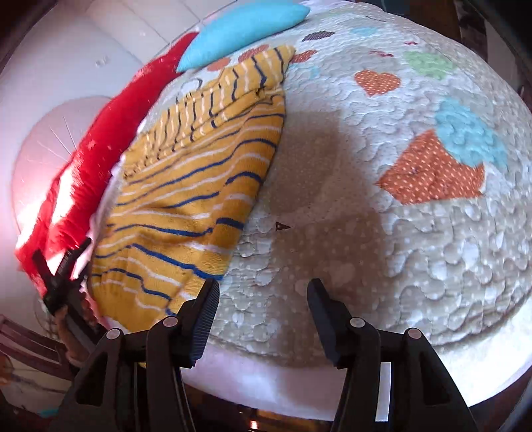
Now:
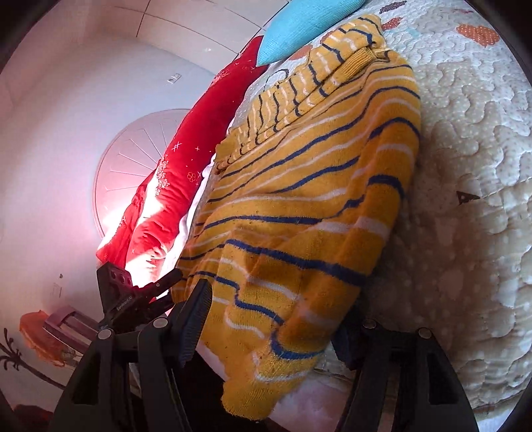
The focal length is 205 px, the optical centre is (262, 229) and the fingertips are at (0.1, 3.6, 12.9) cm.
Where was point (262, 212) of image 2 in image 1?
[156, 224]
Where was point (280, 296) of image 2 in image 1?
[168, 283]
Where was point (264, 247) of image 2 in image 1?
[158, 251]
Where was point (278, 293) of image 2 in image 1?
[167, 282]
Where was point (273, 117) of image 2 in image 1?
[173, 136]
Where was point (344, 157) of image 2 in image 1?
[211, 189]
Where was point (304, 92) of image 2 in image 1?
[200, 121]
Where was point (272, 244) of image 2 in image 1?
[163, 249]
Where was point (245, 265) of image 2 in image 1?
[146, 264]
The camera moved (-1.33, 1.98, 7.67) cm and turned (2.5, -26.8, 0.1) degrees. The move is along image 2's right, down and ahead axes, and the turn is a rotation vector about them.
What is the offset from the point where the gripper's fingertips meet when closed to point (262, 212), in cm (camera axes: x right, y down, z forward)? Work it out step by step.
Match in image 1: (156, 224)
Lens distortion: small
Corrected for the turn = (156, 224) rotated by (-2.5, 26.8, -0.1) degrees = (260, 233)
Disparity in y = 233 - 212 = 21 px
Pixels from centre = 233 - 229 = 4 px
Depth = (focal length * move down - pixels from centre * move ahead) / disparity = (205 * 1.98 - 4 * 7.67) / 21 = (405.9 - 30.68) / 21 = 375.22 / 21 = 17.9 cm
Right of the camera = (x - centre x) * depth / focal length = (262 - 262) * 17.9 / 205 = 0.0 cm
Down from the camera = (y - centre y) * depth / focal length = (212 - 229) * 17.9 / 205 = -1.5 cm
From the fingertips = (right, down, depth) - fingertips = (0.0, -1.5, 17.9) - (0.1, 3.6, 12.9) = (-0.1, -5.1, 5.0) cm
Is that point where the fingertips would close? no
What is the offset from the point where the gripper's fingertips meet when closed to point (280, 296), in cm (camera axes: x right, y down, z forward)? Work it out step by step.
Match in image 1: (168, 283)
Lens distortion: too large to triangulate
Estimated depth ≈ 12.2 cm
Right of the camera ≈ 1.1 cm
Down from the camera ≈ 4.2 cm
From the fingertips = (right, down, depth) - fingertips = (1.1, 4.2, 12.2) - (0.1, 3.6, 12.9) = (1.0, 0.6, -0.7) cm
Is that point where the fingertips would close? yes
